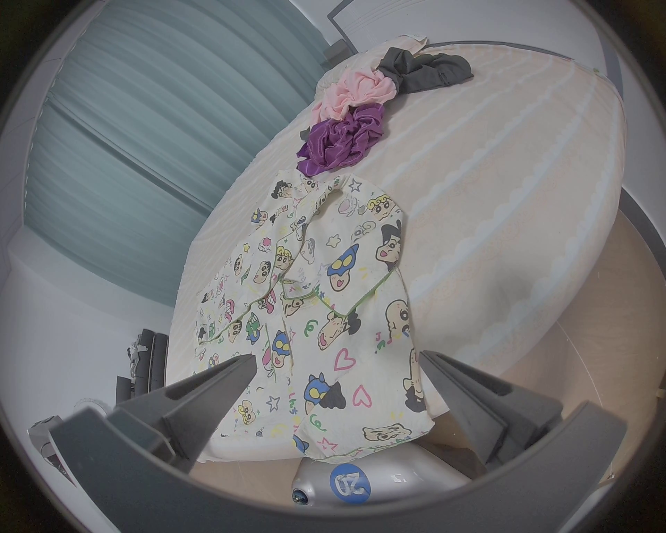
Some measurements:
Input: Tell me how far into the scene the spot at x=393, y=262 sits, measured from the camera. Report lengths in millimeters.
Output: 180 millimeters.
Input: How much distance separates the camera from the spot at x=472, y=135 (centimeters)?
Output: I'd say 18.3 centimeters.
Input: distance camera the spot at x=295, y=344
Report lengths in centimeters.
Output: Maybe 21.1 centimeters.
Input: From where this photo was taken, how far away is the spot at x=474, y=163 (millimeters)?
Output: I'd say 170 millimeters.
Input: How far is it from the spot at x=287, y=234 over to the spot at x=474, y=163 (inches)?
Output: 12.4 inches
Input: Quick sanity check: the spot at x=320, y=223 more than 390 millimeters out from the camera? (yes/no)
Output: No.
